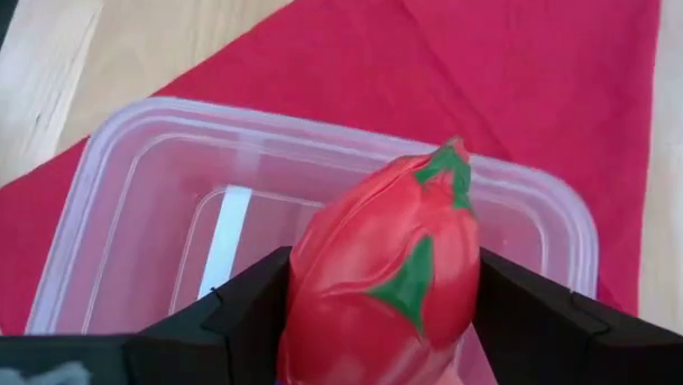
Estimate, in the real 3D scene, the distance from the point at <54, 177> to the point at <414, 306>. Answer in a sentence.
That's roughly 17.9 cm.
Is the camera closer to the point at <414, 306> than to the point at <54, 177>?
yes
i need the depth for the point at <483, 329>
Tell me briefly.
9.0 cm from the camera.
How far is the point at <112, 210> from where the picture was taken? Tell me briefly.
12.7 cm or so.
